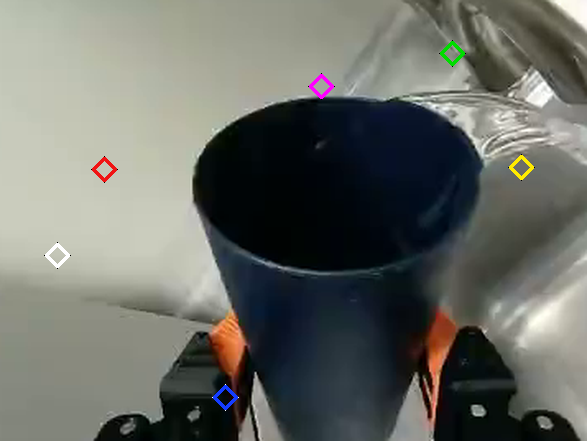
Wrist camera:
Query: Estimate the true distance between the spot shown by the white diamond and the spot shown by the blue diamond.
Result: 47.9 centimeters
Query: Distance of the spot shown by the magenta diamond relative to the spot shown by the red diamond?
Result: 26.4 centimeters
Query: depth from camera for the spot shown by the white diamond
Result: 52.7 centimeters
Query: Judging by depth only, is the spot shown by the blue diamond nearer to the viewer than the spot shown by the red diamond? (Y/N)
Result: Y
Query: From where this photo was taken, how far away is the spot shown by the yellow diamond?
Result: 38.8 centimeters
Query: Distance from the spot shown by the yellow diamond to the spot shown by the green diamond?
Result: 15.3 centimeters
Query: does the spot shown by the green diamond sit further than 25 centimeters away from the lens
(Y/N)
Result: Y
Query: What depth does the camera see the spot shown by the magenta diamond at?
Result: 46.7 centimeters
